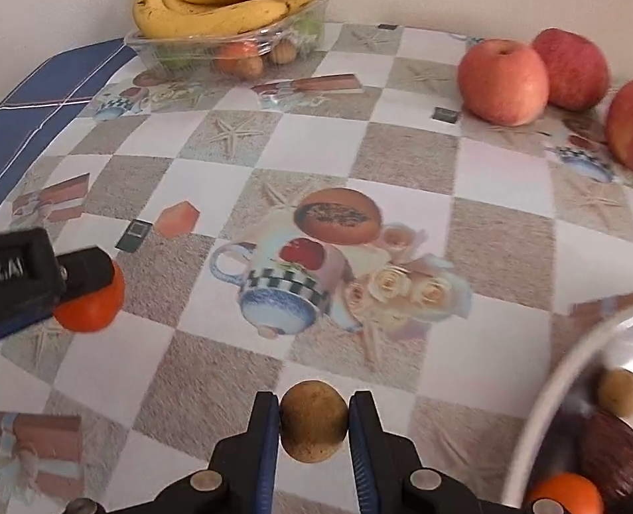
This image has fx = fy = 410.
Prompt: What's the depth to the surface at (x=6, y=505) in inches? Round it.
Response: about 6 inches

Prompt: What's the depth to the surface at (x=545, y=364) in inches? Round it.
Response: about 7 inches

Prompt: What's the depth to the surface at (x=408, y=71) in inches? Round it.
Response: about 13 inches

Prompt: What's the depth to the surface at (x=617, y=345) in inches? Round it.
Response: about 6 inches

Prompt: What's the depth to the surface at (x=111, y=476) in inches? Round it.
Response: about 7 inches

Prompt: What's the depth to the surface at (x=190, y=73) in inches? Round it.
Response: about 15 inches

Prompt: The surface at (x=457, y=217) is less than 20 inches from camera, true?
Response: yes

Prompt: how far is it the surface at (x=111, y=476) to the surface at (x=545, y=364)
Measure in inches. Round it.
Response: about 9 inches

